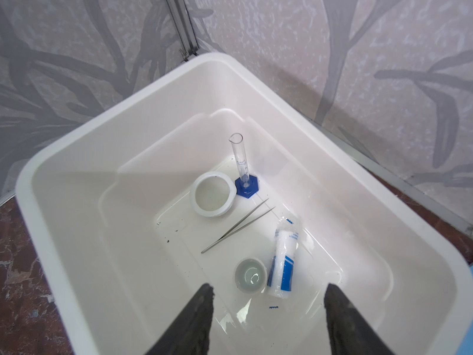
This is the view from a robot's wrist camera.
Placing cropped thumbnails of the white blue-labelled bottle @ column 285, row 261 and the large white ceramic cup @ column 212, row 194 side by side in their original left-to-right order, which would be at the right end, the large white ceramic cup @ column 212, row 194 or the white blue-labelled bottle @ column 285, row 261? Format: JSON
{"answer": "the white blue-labelled bottle"}

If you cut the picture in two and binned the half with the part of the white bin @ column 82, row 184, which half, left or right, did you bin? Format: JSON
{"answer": "left"}

